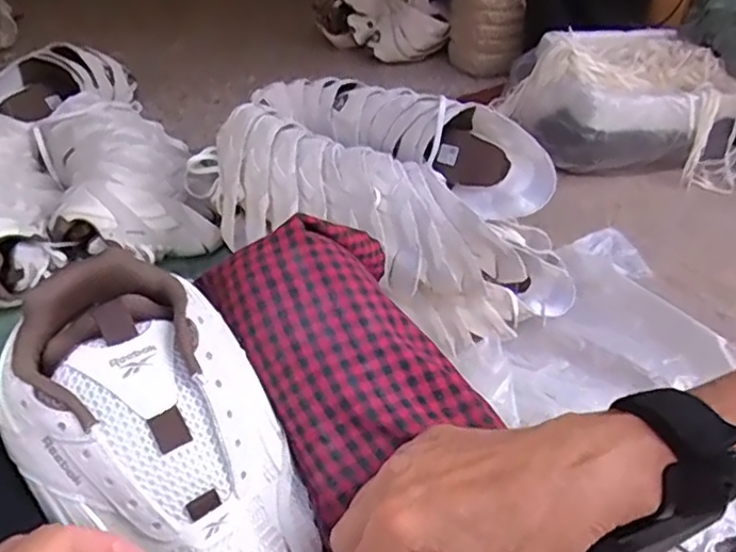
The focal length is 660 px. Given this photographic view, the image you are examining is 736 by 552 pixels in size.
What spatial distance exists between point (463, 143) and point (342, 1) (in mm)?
819

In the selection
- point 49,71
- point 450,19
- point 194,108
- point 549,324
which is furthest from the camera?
point 450,19

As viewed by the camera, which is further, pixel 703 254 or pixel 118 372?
pixel 703 254

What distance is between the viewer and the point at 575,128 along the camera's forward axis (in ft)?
3.894

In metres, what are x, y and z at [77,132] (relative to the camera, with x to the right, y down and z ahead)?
(-0.465, -0.229, 1.056)

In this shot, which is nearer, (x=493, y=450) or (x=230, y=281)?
(x=493, y=450)

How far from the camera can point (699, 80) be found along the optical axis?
1238 mm

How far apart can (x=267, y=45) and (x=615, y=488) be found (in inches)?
61.69

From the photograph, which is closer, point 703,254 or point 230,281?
point 230,281

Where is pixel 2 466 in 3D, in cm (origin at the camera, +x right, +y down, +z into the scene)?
(-17.4, 9.0, 31.5)

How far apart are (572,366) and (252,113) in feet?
1.836

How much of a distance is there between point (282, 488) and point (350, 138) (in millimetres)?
650

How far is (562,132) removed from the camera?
1.155 m

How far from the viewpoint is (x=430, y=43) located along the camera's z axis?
60.87 inches

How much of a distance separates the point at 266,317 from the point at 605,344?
27.37 inches

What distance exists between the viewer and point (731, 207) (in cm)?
123.9

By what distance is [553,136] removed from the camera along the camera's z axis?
46.00 inches

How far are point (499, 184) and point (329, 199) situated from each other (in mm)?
256

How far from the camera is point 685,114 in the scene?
1192mm

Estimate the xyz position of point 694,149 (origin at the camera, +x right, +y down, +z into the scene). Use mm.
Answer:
(628, -242, 1251)

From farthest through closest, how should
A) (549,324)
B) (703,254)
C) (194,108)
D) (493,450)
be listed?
1. (194,108)
2. (703,254)
3. (549,324)
4. (493,450)

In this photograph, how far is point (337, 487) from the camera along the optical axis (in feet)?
1.140

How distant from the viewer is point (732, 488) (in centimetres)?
27.2
